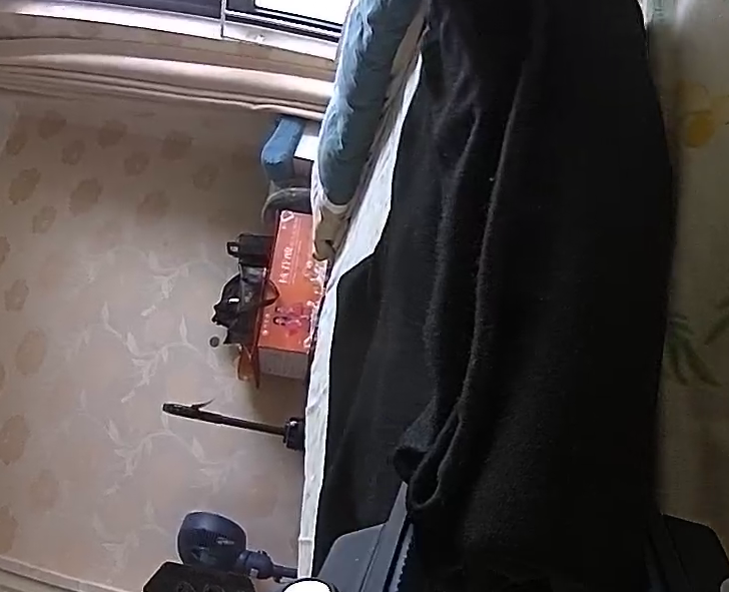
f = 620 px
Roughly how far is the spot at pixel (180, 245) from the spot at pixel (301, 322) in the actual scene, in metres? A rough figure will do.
About 0.7 m.
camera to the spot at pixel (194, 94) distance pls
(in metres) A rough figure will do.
About 2.1 m.
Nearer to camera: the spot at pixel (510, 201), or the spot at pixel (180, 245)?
The spot at pixel (510, 201).
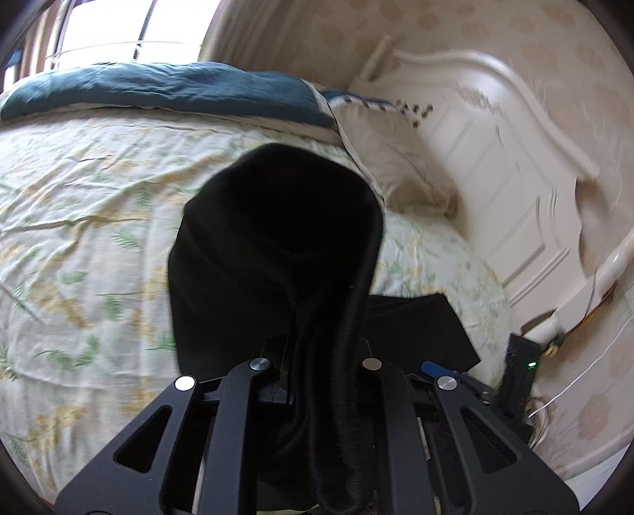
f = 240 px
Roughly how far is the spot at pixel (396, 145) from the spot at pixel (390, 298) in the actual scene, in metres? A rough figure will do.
About 0.5 m.
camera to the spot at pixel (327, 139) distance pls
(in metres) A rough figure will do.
About 0.7 m.
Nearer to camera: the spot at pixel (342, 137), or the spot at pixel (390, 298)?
The spot at pixel (390, 298).
